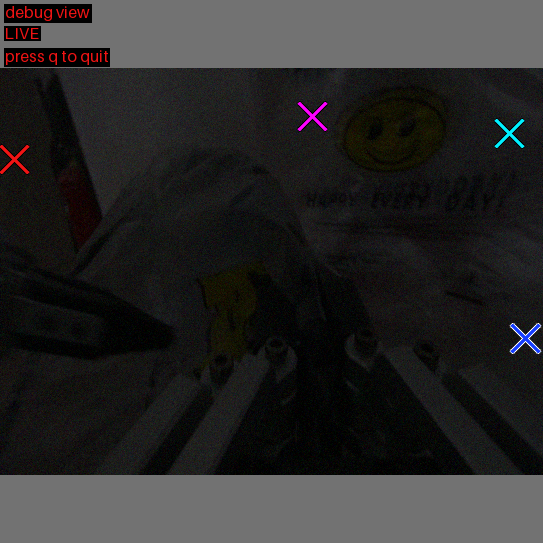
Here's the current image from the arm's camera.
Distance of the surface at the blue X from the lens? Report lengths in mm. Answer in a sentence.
The camera is 254 mm from the surface at the blue X.
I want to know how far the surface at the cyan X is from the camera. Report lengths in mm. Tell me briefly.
About 247 mm.
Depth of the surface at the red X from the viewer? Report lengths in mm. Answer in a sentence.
The camera is 1710 mm from the surface at the red X.
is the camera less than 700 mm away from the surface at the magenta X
Yep.
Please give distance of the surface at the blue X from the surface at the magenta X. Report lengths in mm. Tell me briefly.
Roughly 287 mm.
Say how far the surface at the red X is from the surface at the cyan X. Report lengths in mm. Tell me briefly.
Estimated: 2378 mm.
